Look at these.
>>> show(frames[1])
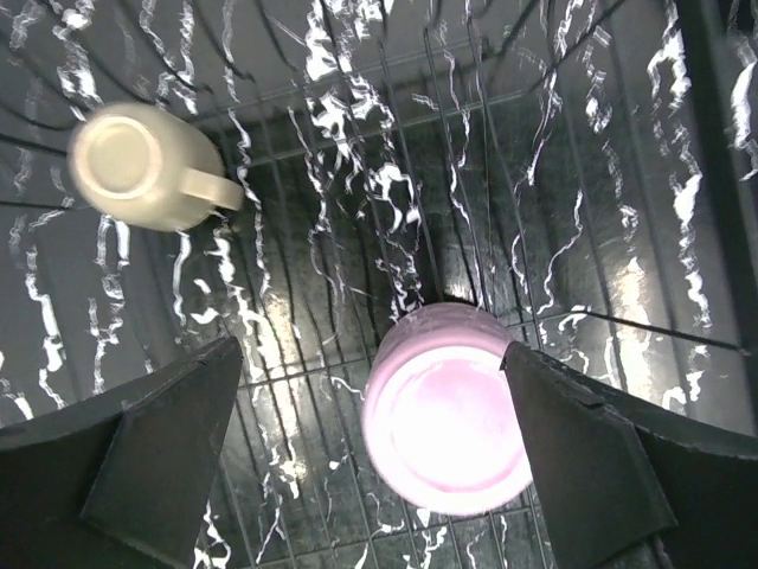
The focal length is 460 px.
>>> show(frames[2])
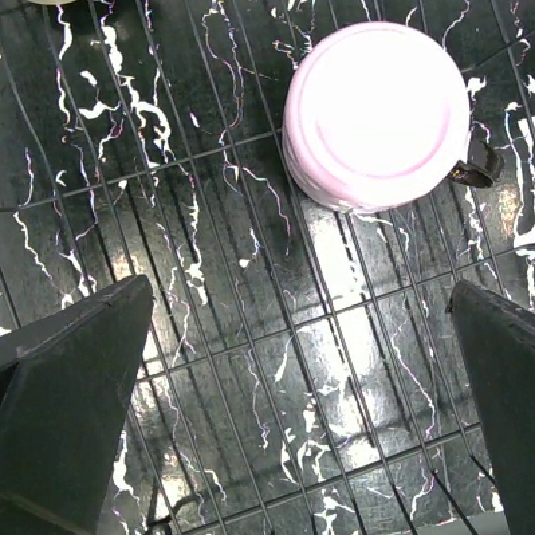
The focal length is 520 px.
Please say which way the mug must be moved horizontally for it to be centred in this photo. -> left
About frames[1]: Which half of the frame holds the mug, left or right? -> left
